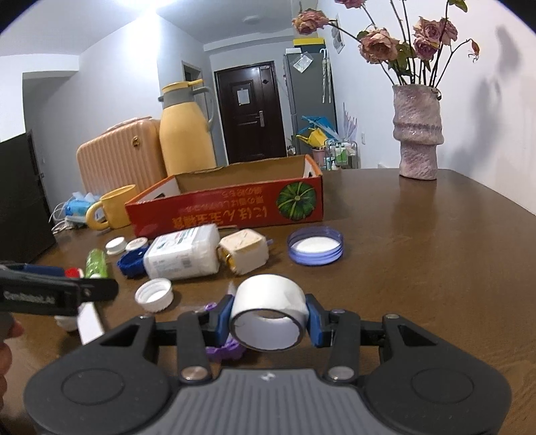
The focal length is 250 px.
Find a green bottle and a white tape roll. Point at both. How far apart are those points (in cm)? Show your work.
Green bottle: at (95, 265), depth: about 28.3 cm
White tape roll: at (270, 296), depth: about 11.8 cm
Offset in the image plane: about 24.0 cm
Depth offset = 28.3 - 11.8 = 16.5 cm
Distance = sqrt(offset in the image plane^2 + depth offset^2) = sqrt(24.0^2 + 16.5^2) = 29.1 cm
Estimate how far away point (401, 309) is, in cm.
19.4
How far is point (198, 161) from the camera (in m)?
0.611
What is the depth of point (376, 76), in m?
1.176
